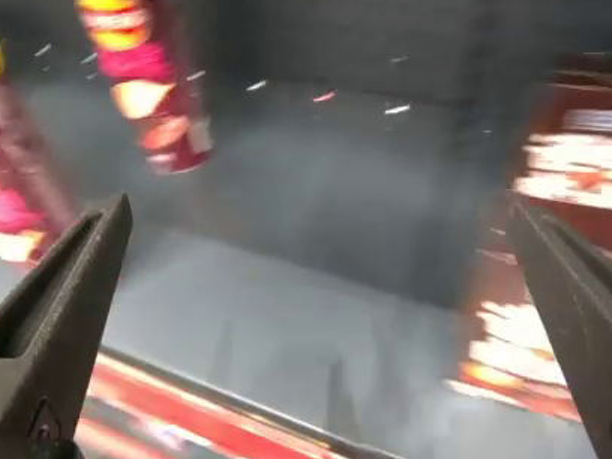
The picture puts the spot at pixel (221, 210) at a depth of 45.5 cm.
Along the camera's viewing axis, the spot at pixel (426, 431) is 31.7 cm out.
The distance separating the spot at pixel (507, 368) and the spot at pixel (426, 431) is roughly 7.5 cm.
Straight-line distance, the spot at pixel (77, 332) to the spot at pixel (221, 210): 36.8 cm.
